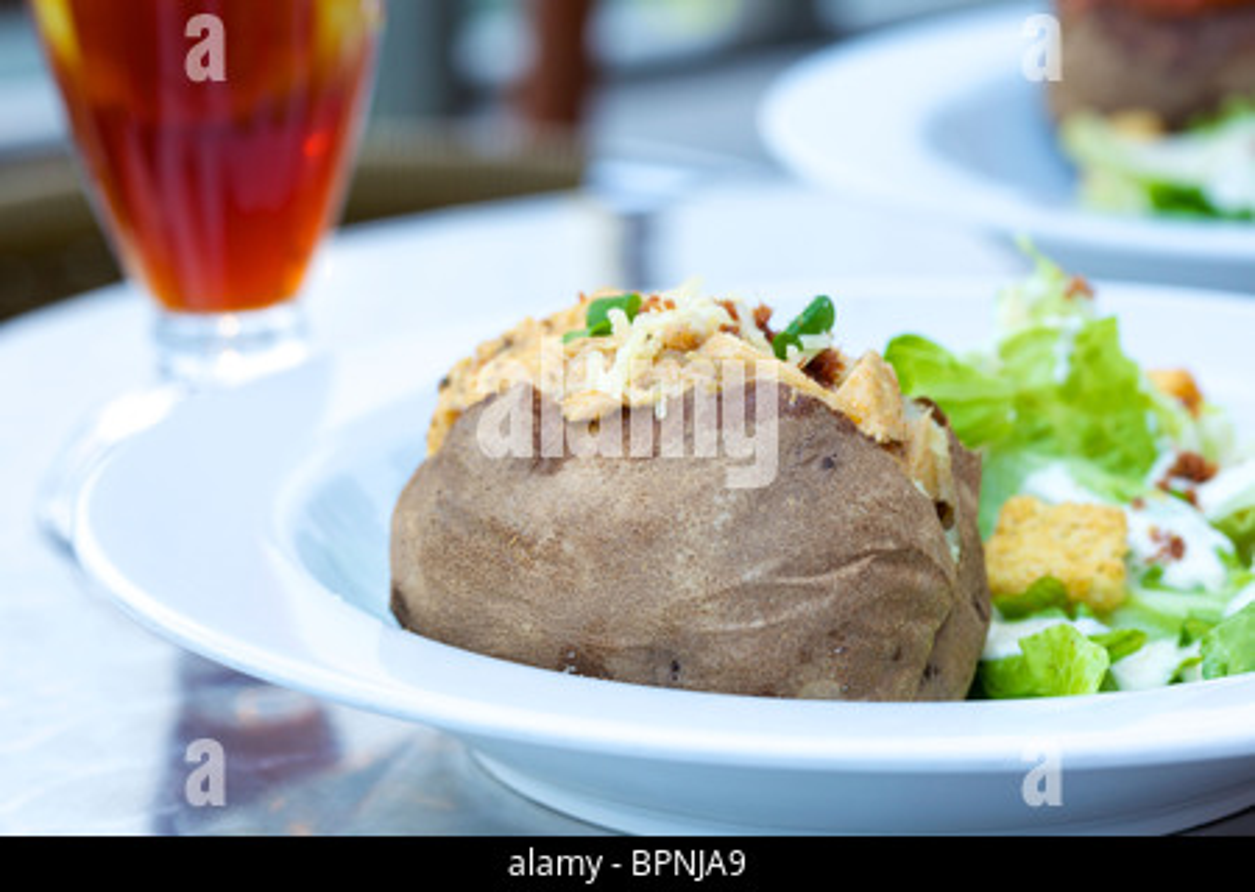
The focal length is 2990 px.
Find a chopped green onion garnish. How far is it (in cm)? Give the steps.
Location: (603, 316)
Opposite edges: (564, 341), (640, 296)
Apparent span = √((640 − 564)² + (341 − 296)²) = 88 px
Actual span ≈ 1.6 cm
Depth = focal length × actual span / apparent span = 2990 × 1.6 / 88 = 54.4 cm
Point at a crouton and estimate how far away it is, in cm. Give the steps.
Location: (1061, 550)
Opposite edges: (991, 542), (1122, 558)
Apparent span = √((1122 − 991)² + (558 − 542)²) = 132 px
Actual span ≈ 2.6 cm
Depth = focal length × actual span / apparent span = 2990 × 2.6 / 132 = 58.9 cm
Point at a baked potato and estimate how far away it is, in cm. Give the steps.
Location: (687, 519)
Opposite edges: (419, 469), (983, 553)
Apparent span = √((983 − 419)² + (553 − 469)²) = 570 px
Actual span ≈ 10.0 cm
Depth = focal length × actual span / apparent span = 2990 × 10.0 / 570 = 52.5 cm
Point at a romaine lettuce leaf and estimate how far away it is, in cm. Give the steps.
Location: (1047, 667)
Opposite edges: (980, 681), (1108, 653)
Apparent span = √((1108 − 980)² + (681 − 653)²) = 131 px
Actual span ≈ 2.4 cm
Depth = focal length × actual span / apparent span = 2990 × 2.4 / 131 = 54.8 cm
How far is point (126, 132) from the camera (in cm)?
71.5
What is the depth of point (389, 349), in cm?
71.6
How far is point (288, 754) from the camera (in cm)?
57.8
